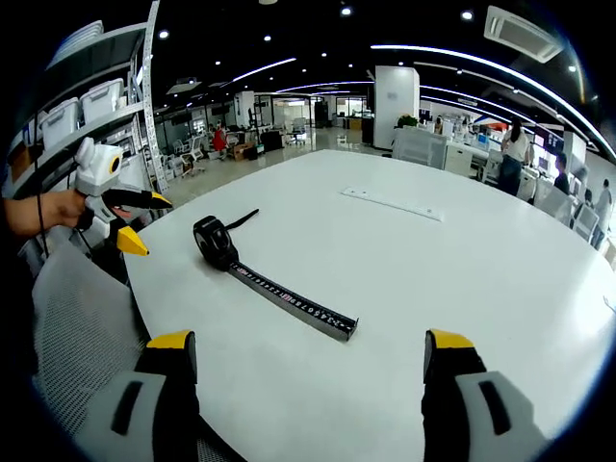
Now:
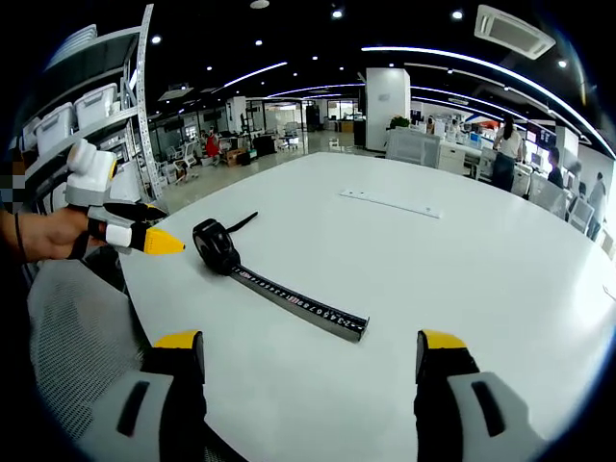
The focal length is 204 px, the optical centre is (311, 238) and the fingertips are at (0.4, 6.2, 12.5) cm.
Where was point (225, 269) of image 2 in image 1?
[223, 265]
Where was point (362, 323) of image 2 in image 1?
[351, 324]
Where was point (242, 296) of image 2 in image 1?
[238, 293]
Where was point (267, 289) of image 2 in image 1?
[262, 286]
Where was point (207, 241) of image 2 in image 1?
[206, 237]
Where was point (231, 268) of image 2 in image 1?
[229, 264]
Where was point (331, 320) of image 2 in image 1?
[321, 319]
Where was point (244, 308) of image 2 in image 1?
[241, 304]
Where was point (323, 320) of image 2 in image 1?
[314, 318]
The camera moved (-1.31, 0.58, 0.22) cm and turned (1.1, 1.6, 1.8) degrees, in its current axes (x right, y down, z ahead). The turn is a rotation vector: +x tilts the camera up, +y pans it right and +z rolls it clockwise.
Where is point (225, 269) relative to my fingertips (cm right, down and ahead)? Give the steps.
Match in image 1: (223, 265)
Lens distortion: small
Corrected for the turn = (223, 265) rotated by (-1.1, -1.6, -1.8) degrees = (217, 272)
Disparity in x = 217 - 225 = -8 px, too small to triangulate
Depth ≈ 32.0 cm
Right of the camera ≈ -14.6 cm
Down from the camera ≈ 5.2 cm
Offset = (right, down, depth) - fingertips = (-14.6, 5.2, 32.0) - (0.4, 6.2, 12.5) = (-15.0, -1.0, 19.5) cm
Would the fingertips close on that exact spot? no
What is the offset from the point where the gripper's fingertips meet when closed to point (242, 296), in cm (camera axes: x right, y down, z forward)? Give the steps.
Match in image 1: (238, 293)
Lens distortion: small
Corrected for the turn = (238, 293) rotated by (-1.1, -1.6, -1.8) degrees = (233, 300)
Disparity in x = 233 - 242 = -9 px, too small to triangulate
Depth ≈ 28.7 cm
Right of the camera ≈ -10.6 cm
Down from the camera ≈ 8.9 cm
Offset = (right, down, depth) - fingertips = (-10.6, 8.9, 28.7) - (0.4, 6.2, 12.5) = (-11.0, 2.7, 16.2) cm
Would the fingertips close on that exact spot? no
